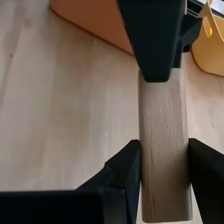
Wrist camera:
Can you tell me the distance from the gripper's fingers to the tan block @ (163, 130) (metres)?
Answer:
roughly 0.016 metres
